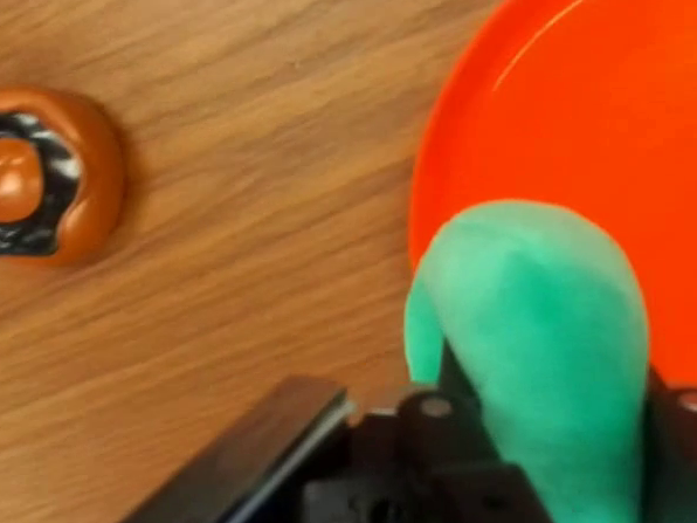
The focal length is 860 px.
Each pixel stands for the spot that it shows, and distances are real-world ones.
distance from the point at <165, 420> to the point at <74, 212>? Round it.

approx. 3 in

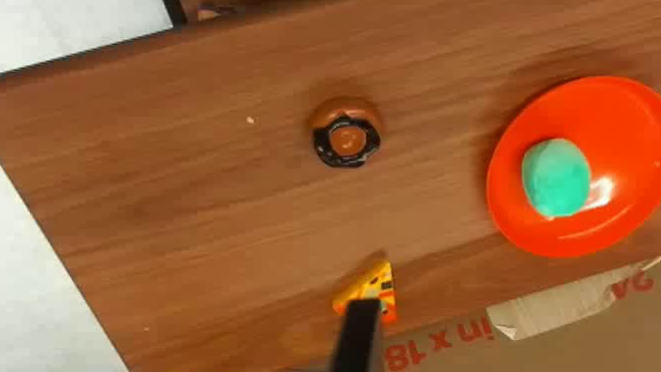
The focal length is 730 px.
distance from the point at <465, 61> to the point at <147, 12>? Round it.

approx. 33 in

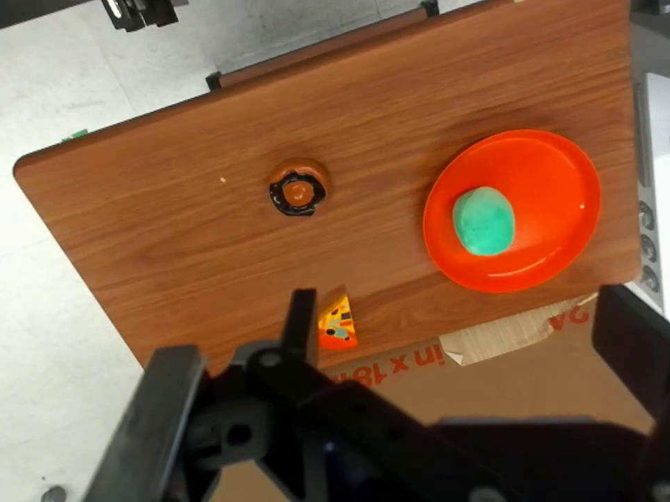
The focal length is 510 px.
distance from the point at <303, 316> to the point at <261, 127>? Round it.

approx. 15 in

